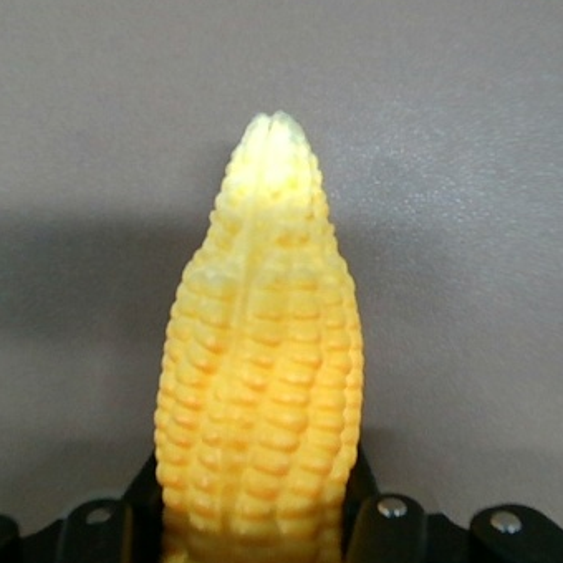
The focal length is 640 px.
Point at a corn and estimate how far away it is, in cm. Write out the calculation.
Location: (262, 365)
Endpoints: (163, 363), (361, 363)
Size in the image = 361 - 163 = 198 px
Physical size ≈ 3.9 cm
Depth = focal length · physical size / size in the image = 640 · 3.9 / 198 = 12.6 cm
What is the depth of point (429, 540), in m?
0.11
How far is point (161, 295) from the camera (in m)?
0.17
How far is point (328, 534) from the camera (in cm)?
12.0
